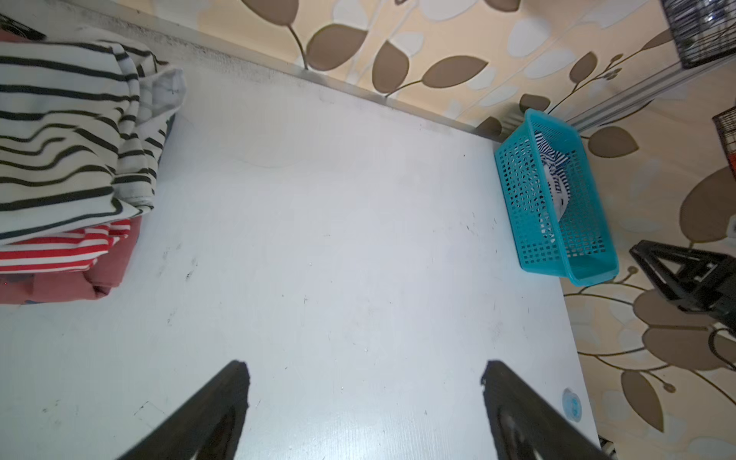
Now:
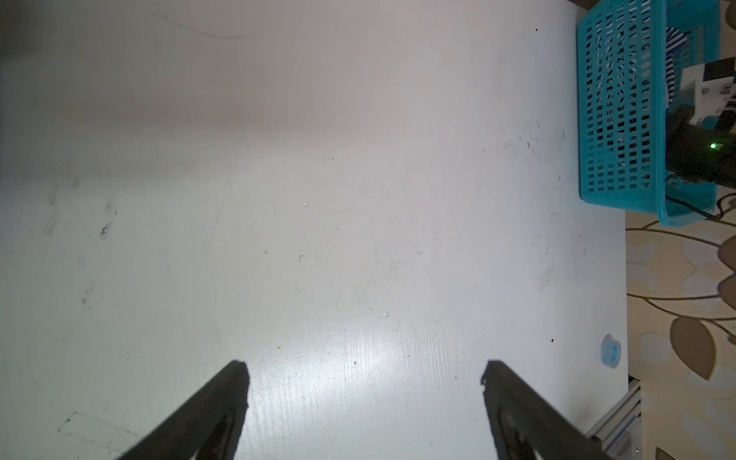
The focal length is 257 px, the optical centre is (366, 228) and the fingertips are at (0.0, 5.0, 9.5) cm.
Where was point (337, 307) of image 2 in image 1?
[328, 340]
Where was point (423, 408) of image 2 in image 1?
[399, 438]
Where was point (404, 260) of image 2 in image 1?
[379, 307]
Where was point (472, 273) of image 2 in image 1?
[433, 322]
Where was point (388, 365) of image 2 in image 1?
[368, 393]
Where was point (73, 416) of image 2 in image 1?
[145, 404]
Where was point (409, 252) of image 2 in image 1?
[383, 301]
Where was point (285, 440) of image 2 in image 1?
[285, 452]
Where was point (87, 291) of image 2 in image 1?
[172, 314]
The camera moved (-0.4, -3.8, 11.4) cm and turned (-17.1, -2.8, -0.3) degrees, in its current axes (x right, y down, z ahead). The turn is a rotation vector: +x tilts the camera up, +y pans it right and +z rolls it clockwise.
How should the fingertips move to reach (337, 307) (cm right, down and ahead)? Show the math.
Match in image 1: (328, 340)
Lens distortion: small, but non-square pixels can throw off triangulation
Depth ≈ 24.1 cm
Right of the camera ≈ -2.8 cm
Down from the camera ≈ 7.0 cm
From the fingertips = (right, down, depth) − fingertips = (-2.8, 7.0, 24.1) − (0.0, 5.0, 9.5) = (-2.8, 2.0, 14.6) cm
Between the fingers? no
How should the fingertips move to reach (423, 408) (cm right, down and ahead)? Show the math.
Match in image 1: (399, 438)
Lens distortion: small
With the camera's turn undone = (399, 438) rotated by (17.1, 2.8, 0.3) degrees = (405, 334)
Disparity in y = 334 − 408 = -74 px
Pixels from centre = 334 − 228 = 106 px
Depth = (focal length × move down − pixels from centre × move ahead) ÷ disparity = (257 × (-3.8) − 106 × 11.4) ÷ (-74) = (-976.6 − 1208.4) ÷ (-74) = -2185 ÷ (-74) = 29.5 cm
Right of the camera ≈ 6.5 cm
Down from the camera ≈ 19.4 cm
From the fingertips = (right, down, depth) − fingertips = (6.5, 19.4, 29.5) − (0.0, 5.0, 9.5) = (6.5, 14.4, 20.0) cm
Between the fingers? no
